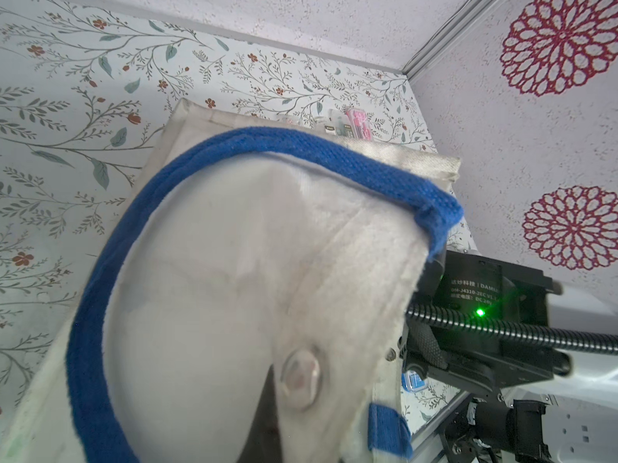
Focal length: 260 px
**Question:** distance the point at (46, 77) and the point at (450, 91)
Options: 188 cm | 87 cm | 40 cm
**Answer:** 87 cm

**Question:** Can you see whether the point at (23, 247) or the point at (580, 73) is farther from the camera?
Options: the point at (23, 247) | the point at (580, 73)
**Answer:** the point at (580, 73)

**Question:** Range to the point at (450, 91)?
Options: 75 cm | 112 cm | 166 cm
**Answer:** 75 cm

